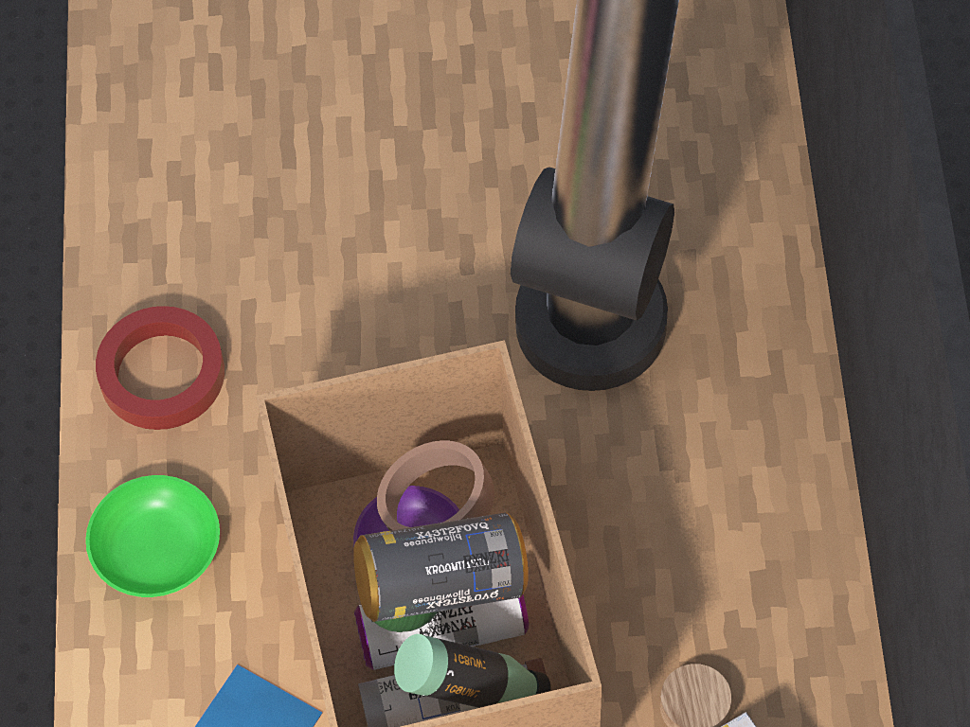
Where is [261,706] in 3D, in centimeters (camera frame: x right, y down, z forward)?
(-17.9, 27.6, 202.7)

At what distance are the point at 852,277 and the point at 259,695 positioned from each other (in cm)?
58.9

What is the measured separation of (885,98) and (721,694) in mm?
492

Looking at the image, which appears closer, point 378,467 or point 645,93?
point 645,93

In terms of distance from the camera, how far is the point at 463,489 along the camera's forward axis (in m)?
2.114

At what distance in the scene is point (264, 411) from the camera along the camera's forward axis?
196.5cm

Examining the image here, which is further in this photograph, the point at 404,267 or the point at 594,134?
the point at 404,267

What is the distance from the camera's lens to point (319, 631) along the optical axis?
2056 mm

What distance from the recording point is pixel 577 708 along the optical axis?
187.7cm

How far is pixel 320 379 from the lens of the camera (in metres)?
2.171

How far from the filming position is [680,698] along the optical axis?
2.000m

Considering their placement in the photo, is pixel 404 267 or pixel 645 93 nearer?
pixel 645 93

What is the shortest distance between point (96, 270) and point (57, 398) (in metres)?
1.015

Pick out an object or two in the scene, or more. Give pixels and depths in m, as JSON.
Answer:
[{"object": "can", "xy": [440, 566], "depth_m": 1.887}, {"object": "bottle", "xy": [463, 673], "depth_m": 1.897}]

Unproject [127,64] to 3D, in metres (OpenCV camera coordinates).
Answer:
(-0.331, -0.276, 2.334)

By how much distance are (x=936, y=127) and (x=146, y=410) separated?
5.155 ft

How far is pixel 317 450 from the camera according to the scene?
206.4cm

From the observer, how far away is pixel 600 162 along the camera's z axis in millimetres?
1954
